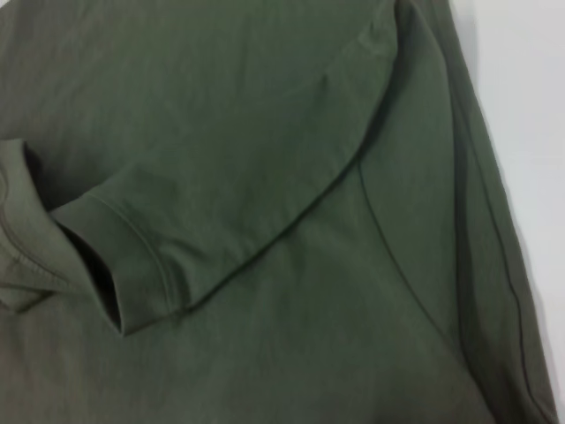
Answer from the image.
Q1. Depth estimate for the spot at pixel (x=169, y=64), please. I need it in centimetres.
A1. ~34.0 cm

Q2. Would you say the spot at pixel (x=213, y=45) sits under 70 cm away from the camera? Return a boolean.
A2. true

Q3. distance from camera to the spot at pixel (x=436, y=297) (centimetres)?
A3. ~21.5 cm

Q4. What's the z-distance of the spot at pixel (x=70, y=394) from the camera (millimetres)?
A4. ~272 mm

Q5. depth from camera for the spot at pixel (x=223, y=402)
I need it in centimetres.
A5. ~23.5 cm

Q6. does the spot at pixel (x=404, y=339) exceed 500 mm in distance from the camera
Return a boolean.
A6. false

